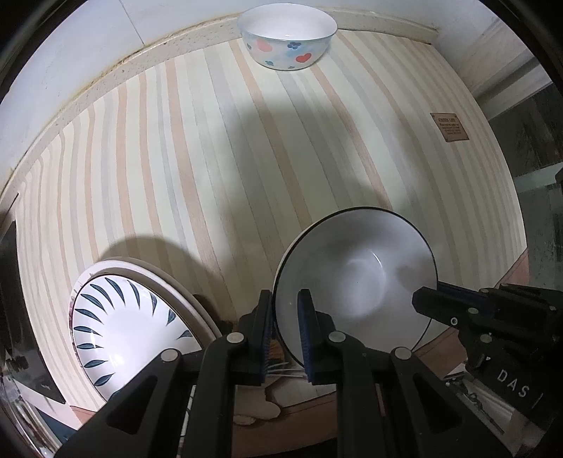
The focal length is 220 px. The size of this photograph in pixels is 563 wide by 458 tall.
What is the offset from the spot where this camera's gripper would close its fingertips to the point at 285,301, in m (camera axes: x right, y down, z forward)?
(0.002, 0.007, 0.006)

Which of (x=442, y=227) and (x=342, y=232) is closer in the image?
(x=342, y=232)

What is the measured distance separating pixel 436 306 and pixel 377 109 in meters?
0.222

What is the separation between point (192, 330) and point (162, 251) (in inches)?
3.26

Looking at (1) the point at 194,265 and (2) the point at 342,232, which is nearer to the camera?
(2) the point at 342,232

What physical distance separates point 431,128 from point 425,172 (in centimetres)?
7.5

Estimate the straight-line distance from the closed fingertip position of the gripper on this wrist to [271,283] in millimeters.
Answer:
61

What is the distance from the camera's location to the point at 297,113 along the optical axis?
0.200 meters

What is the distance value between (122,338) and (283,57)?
0.353 metres

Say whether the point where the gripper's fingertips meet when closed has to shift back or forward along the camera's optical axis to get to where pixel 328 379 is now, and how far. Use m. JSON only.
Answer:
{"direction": "back", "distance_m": 0.068}

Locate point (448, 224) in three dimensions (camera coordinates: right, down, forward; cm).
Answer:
(19.8, -1.7, 20.1)

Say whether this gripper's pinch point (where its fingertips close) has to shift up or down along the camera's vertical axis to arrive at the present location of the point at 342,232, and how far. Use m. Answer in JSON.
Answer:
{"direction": "up", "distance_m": 0.039}

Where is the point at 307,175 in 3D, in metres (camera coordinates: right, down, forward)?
(0.023, -0.059, 0.197)

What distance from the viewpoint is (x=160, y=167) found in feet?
0.624

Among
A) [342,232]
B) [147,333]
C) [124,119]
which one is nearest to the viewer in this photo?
[342,232]

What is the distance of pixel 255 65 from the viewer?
0.202 metres

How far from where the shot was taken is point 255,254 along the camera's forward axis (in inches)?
7.51

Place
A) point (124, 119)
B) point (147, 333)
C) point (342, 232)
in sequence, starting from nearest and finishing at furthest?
1. point (342, 232)
2. point (147, 333)
3. point (124, 119)

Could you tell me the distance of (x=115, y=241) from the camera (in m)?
0.183

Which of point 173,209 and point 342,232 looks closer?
point 342,232

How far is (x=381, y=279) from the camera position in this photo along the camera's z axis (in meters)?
0.151

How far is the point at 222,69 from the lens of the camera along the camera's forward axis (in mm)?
199

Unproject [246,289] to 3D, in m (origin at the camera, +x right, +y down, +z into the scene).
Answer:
(-0.033, 0.046, 0.189)

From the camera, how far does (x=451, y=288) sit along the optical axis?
109 millimetres

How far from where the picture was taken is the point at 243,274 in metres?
0.189

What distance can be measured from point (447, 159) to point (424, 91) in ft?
0.389

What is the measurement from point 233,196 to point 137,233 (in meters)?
0.110
